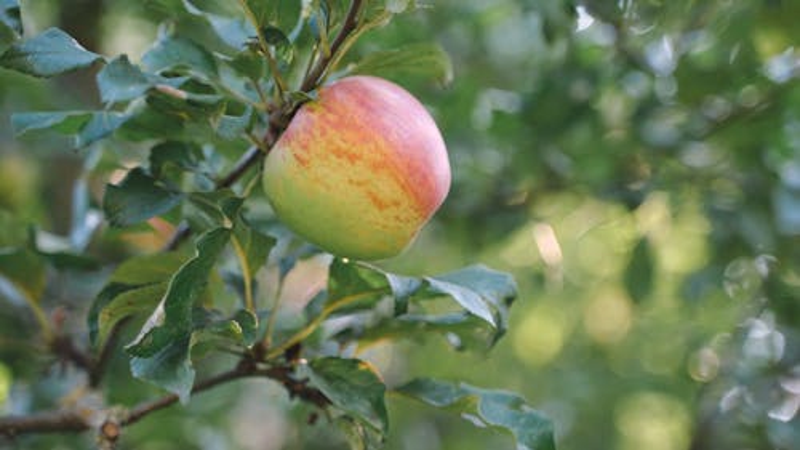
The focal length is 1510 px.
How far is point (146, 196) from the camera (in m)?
0.61
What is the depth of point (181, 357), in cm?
55.4
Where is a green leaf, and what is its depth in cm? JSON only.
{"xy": [407, 290], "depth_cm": 57.4}
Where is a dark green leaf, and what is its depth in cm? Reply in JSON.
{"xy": [176, 322], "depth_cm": 55.5}
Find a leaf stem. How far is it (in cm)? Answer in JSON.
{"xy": [245, 274], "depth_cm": 63.7}
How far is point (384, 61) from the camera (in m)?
0.62
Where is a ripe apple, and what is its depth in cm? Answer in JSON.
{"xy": [359, 168], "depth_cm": 56.8}
